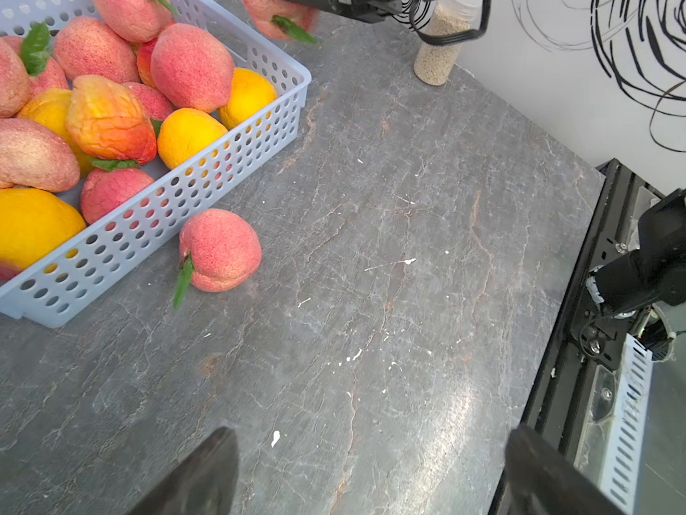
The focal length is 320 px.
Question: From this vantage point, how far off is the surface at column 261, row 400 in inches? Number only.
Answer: 11.5

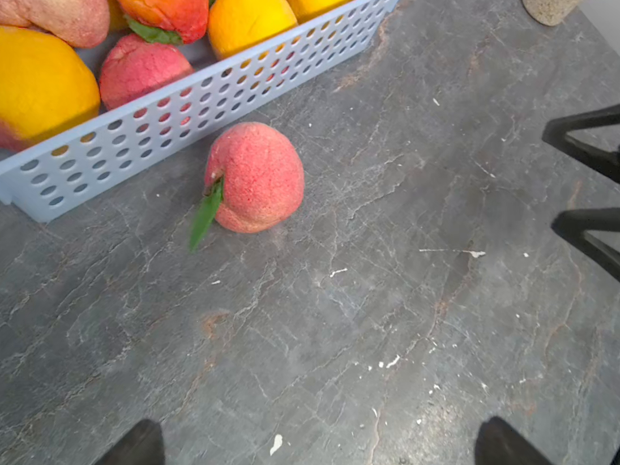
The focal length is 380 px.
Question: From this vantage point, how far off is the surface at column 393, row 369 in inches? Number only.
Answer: 11.2

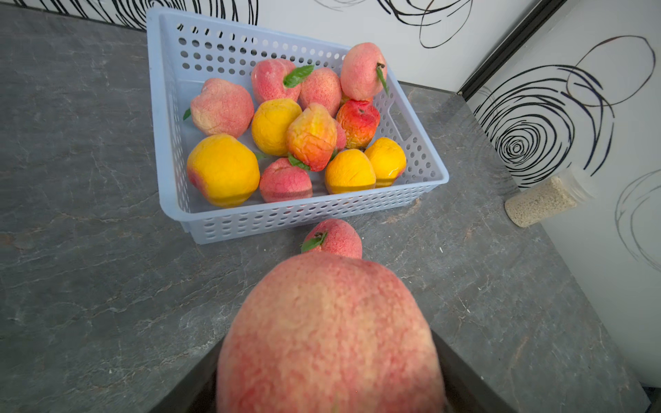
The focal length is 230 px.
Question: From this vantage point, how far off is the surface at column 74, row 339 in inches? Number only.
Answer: 7.3

